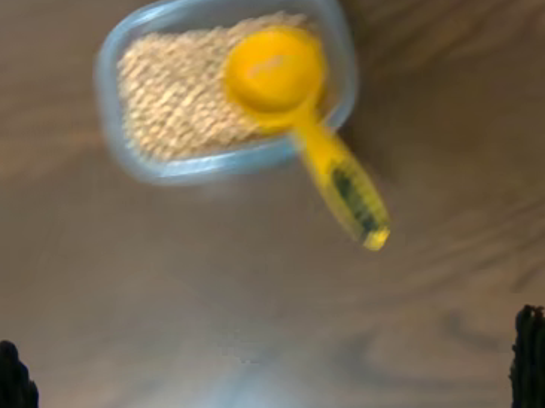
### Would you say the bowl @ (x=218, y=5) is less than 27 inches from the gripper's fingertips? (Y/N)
Y

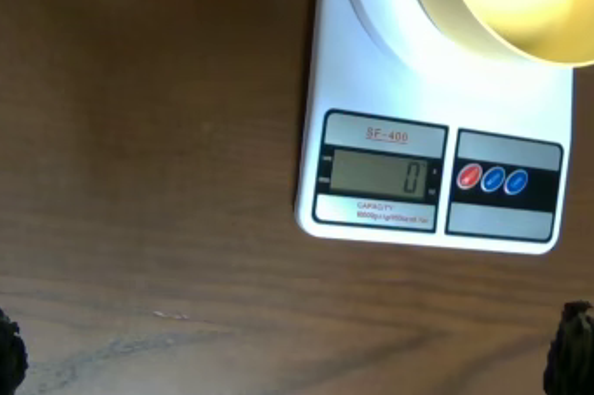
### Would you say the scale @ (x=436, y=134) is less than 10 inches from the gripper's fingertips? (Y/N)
Y

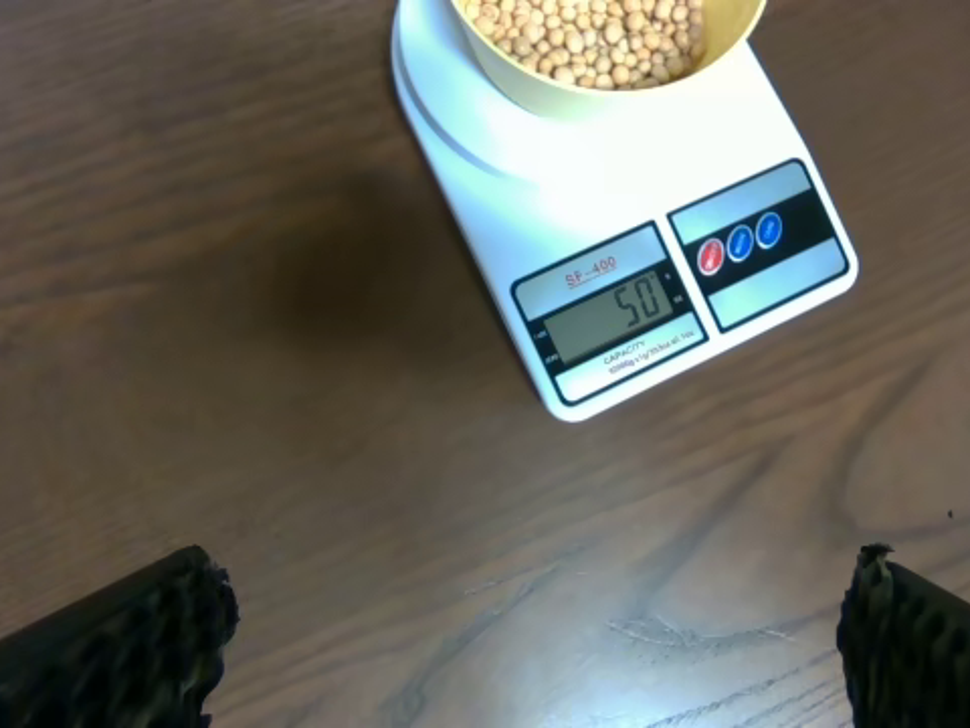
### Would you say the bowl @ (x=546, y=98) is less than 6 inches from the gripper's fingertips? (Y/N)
N

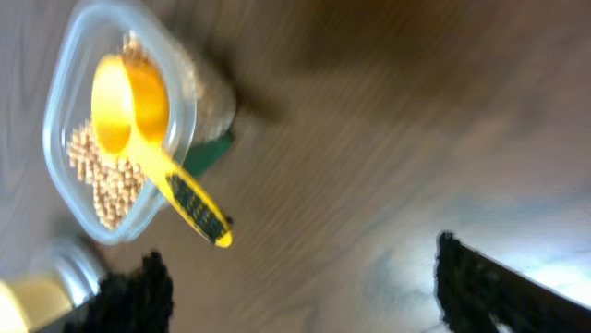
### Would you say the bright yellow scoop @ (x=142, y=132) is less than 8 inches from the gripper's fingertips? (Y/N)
Y

